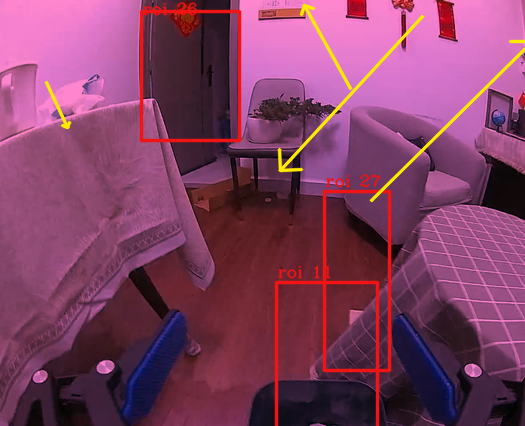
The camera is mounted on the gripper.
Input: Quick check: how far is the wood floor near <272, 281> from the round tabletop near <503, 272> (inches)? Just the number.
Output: 35
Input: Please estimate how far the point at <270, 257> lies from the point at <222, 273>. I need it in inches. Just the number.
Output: 9
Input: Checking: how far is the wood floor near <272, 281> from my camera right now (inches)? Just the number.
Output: 41
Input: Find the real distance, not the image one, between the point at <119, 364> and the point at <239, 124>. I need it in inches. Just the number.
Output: 74
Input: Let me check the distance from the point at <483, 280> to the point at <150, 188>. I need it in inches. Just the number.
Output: 21
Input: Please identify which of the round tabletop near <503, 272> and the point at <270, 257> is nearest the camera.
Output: round tabletop near <503, 272>
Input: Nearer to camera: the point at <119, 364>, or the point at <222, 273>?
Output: point at <119, 364>
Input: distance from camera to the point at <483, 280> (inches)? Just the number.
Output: 9
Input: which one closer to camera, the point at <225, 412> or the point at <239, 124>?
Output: point at <225, 412>
